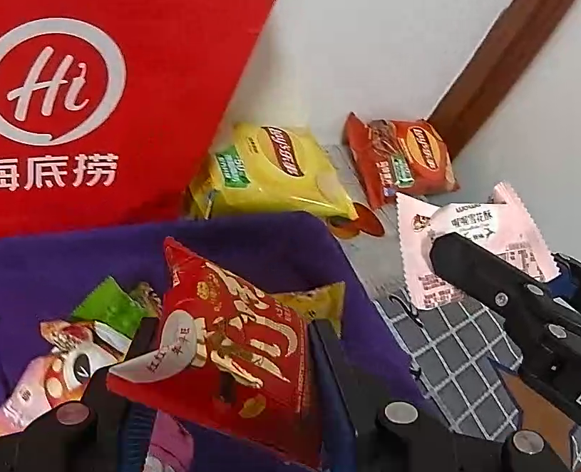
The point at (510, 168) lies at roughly 60.4 centimeters from the camera.
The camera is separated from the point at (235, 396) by 8.4 centimeters.
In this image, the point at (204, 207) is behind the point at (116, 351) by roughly 13.9 centimeters.
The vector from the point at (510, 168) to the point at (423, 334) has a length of 34.1 centimeters.
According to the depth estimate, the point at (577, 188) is 52.2 centimeters from the camera.
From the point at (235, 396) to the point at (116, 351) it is 16.9 centimeters.
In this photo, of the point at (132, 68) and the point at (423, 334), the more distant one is the point at (423, 334).
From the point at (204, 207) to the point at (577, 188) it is 50.8 centimeters.
